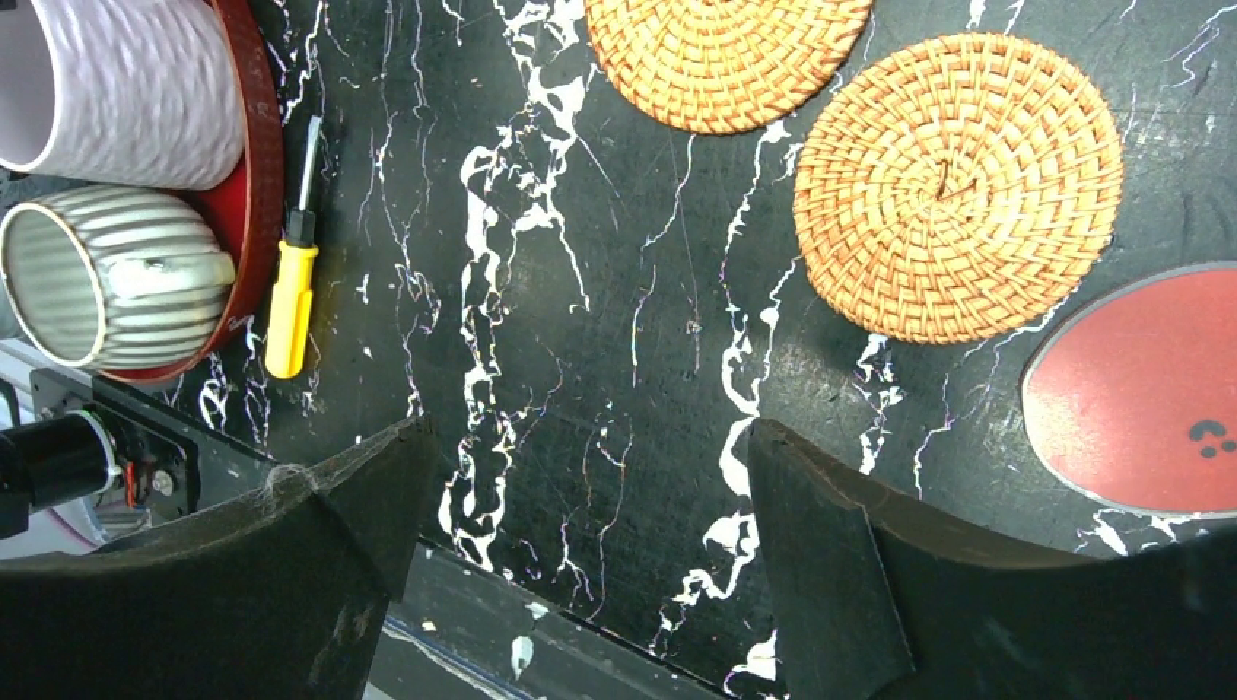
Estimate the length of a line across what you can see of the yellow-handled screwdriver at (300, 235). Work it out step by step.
Actual size ≈ 14.7 cm
Edge pixels: (281, 378), (317, 115)
Apparent size = √((317 - 281)² + (378 - 115)²) = 265 px
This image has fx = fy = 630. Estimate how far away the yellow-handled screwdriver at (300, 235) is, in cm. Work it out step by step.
Distance = focal length · actual size / apparent size = 630 · 14.7 / 265 = 34.9 cm
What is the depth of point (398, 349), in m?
0.334
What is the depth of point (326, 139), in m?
0.325
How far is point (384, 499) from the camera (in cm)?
11.8
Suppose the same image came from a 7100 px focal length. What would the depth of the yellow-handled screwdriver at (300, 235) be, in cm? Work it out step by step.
Distance = focal length · actual size / apparent size = 7100 · 14.7 / 265 = 393.8 cm
